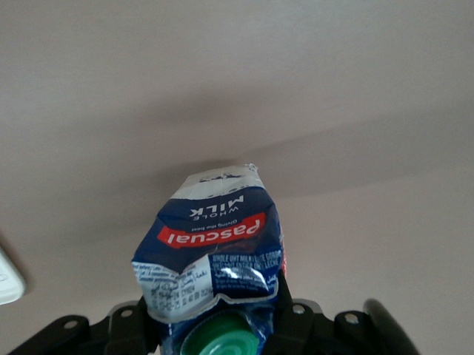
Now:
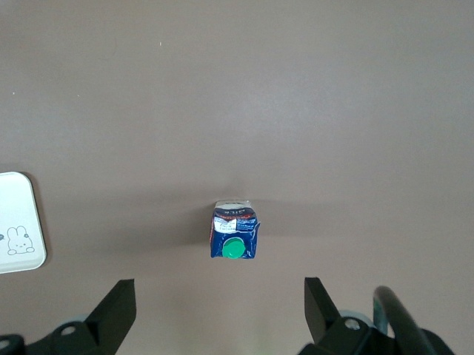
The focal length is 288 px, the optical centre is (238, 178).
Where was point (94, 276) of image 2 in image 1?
[97, 297]
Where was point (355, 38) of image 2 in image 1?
out of view
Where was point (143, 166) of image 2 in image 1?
[118, 141]
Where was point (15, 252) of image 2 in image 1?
out of view
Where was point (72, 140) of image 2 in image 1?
out of view
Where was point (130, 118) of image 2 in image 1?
[73, 62]
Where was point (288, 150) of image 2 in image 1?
[364, 74]
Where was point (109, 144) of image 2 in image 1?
[53, 115]
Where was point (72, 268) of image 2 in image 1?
[66, 292]
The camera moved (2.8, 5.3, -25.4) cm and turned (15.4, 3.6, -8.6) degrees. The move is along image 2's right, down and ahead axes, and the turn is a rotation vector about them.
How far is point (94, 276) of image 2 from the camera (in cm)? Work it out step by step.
Same point in image 1: (97, 297)
Lens distortion: small
With the camera's turn undone = (97, 297) rotated by (-15.4, -3.6, 8.6) degrees = (22, 378)
Parallax in y = 378 - 276 = 102 px
Pixels from centre = 378 - 178 = 200 px
Depth = (focal length * move down - pixels from centre * move ahead) / parallax = (288 * 5.3 - 200 * (-25.4)) / 102 = (1526.4 - (-5080)) / 102 = 6606.4 / 102 = 64.8 cm
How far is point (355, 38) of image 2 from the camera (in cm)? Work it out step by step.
Same point in image 1: out of view, so can't triangulate
Estimated depth: about 58.4 cm
